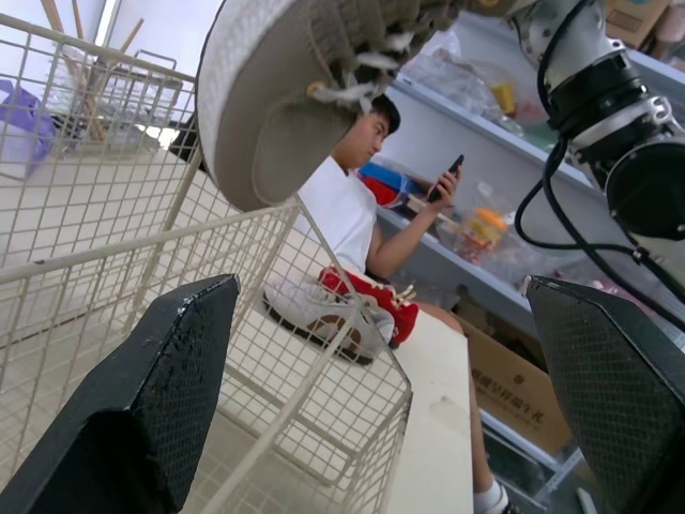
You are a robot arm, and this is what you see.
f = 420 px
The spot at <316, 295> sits 0.518 m from the camera.
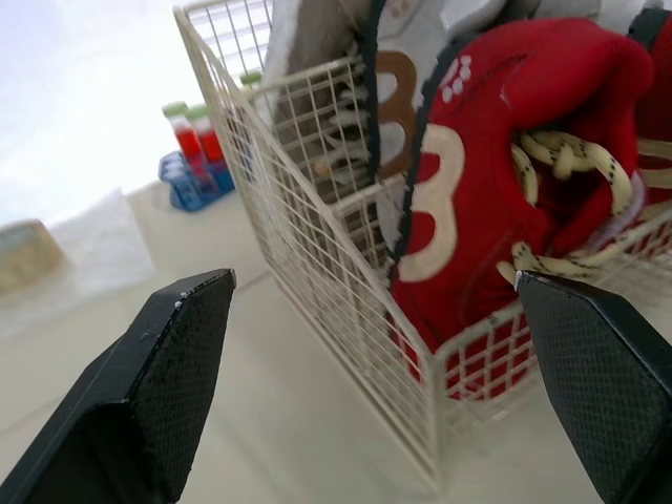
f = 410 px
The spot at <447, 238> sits 0.146 m from the camera.
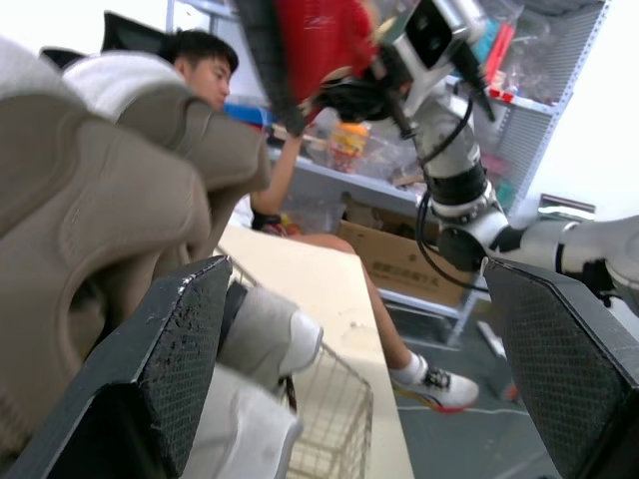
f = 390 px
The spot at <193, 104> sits 0.183 m from the camera.
